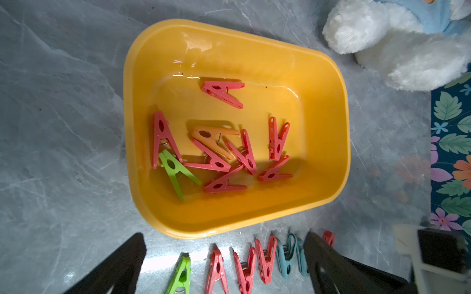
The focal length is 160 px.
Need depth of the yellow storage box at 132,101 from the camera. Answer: About 11.8 centimetres.
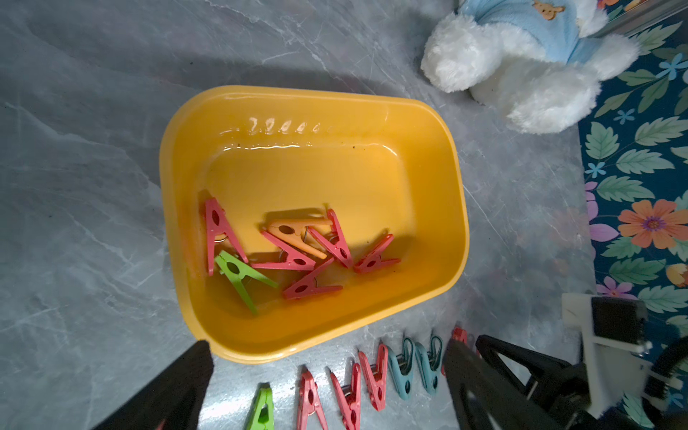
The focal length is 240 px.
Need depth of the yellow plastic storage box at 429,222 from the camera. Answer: About 26.3 centimetres.
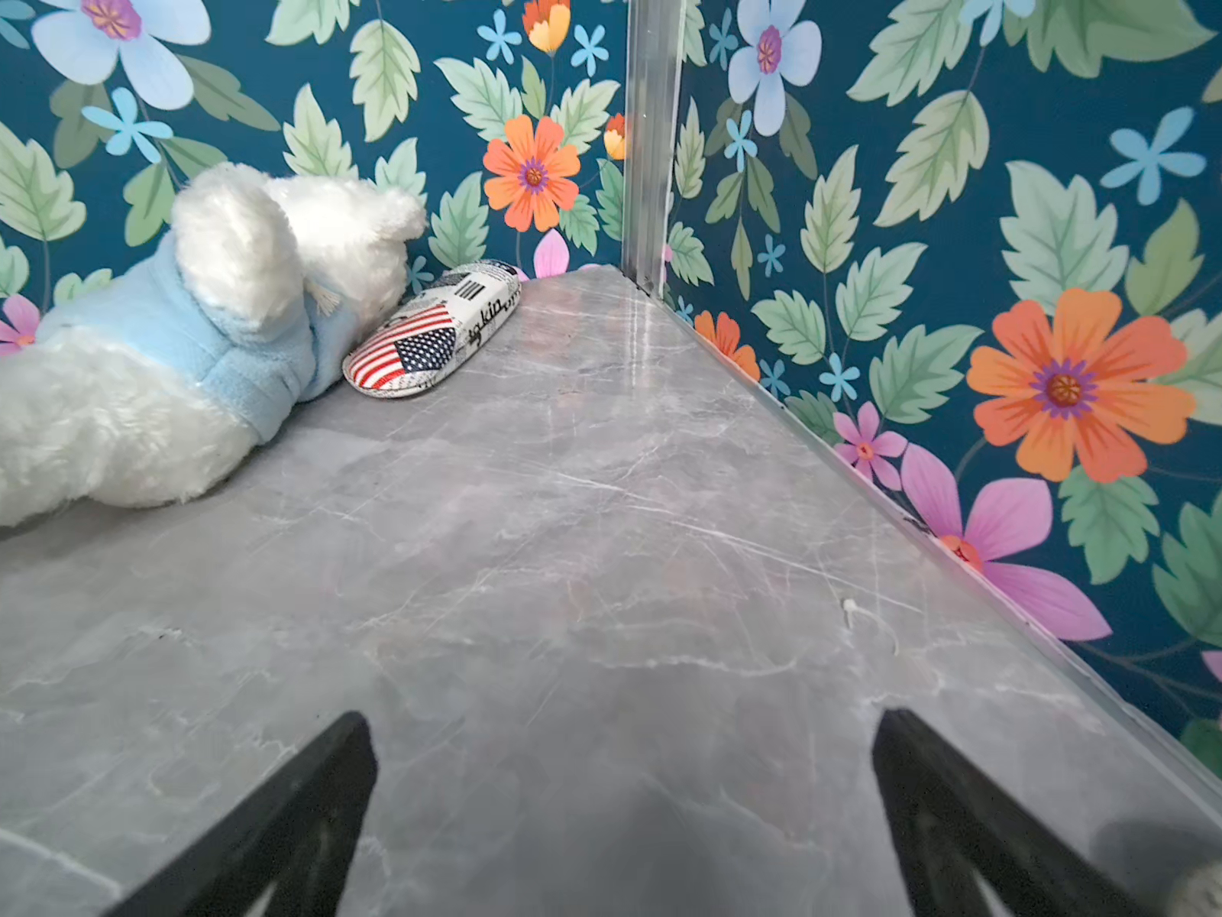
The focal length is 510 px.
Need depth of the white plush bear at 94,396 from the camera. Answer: About 21.1 centimetres.
